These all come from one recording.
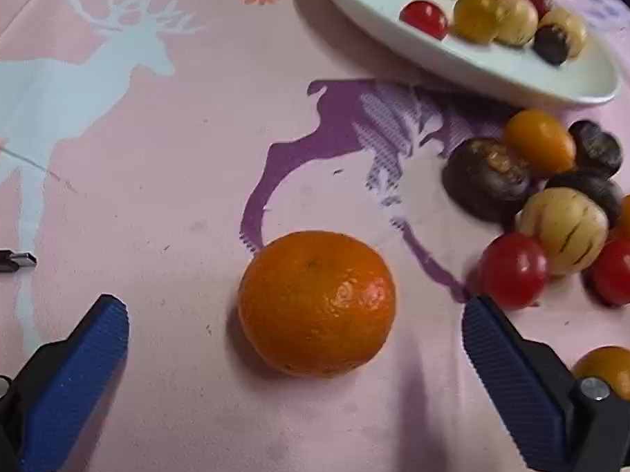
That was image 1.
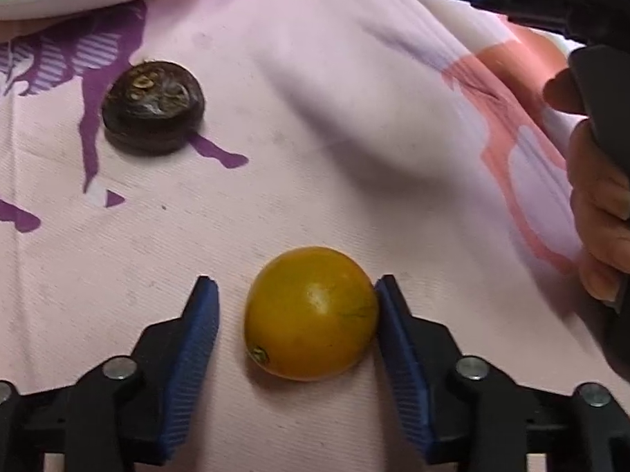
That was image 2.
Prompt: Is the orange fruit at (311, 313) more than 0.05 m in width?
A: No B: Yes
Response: A

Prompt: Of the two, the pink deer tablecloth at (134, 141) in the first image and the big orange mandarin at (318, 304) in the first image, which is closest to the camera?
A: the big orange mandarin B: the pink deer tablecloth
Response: A

